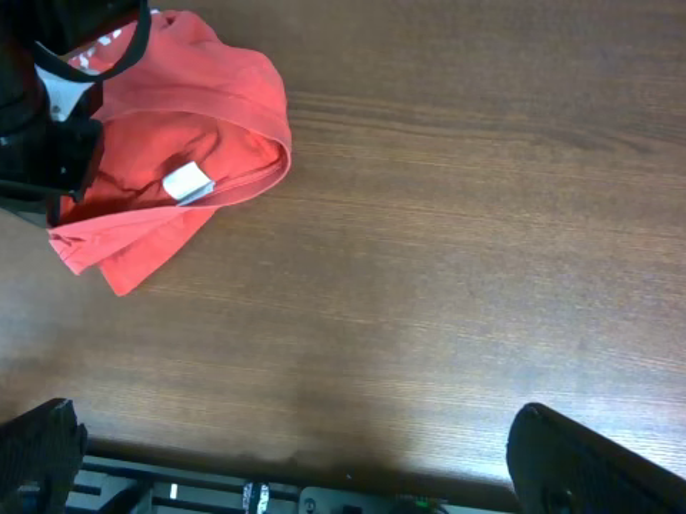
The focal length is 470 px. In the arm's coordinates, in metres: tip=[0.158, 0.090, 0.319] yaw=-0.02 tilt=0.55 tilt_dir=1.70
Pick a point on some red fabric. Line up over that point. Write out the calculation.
Red fabric: at (193, 106)
Spot straight below the gripper: (327, 336)
Gap right in the picture ≈ -0.105 m
Gap up in the picture ≈ 0.186 m
Picture right, in the arm's axes = (cos(yaw), sin(yaw)) = (cos(-0.02), sin(-0.02)) = (1.000, -0.020)
Picture up, in the arm's axes = (-sin(yaw), cos(yaw)) = (0.020, 1.000)
Move = gap right * picture right + gap up * picture up = -0.105 * (1.000, -0.020) + 0.186 * (0.020, 1.000) = (-0.101, 0.188) m
New position = tip + move = (0.158, 0.090) + (-0.101, 0.188) = (0.057, 0.278) m
Distance to move = sqrt((-0.101)^2 + 0.188^2) = 0.213 m
Already lined up (within 0.02 m)? 0.213 >= 0.02, so no
